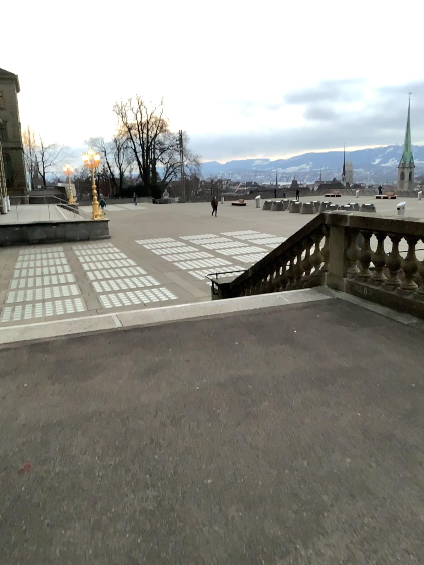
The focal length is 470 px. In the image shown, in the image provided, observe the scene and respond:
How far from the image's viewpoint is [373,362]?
4051 mm

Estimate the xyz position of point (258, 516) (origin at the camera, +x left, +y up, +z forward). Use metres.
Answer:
(-0.22, -1.14, 2.22)

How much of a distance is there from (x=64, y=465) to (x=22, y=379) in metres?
1.43

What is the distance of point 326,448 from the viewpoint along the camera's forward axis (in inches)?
109

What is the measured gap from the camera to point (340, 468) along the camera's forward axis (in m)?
2.58

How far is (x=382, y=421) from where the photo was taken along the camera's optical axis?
3057mm

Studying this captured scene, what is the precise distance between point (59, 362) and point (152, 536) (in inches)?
96.6

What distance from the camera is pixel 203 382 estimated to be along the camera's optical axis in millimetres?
3783

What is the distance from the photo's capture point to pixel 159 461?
2.70 m

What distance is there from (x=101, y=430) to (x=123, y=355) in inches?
53.8

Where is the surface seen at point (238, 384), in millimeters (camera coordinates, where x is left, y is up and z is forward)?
(-217, -854, 3715)

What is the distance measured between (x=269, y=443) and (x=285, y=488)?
0.42 metres

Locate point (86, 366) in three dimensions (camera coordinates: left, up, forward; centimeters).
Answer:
(111, -80, 415)

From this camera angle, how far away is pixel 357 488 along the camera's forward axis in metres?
2.41

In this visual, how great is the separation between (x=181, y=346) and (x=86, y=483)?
217cm

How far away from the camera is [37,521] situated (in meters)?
2.24

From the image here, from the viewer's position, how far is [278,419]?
313cm
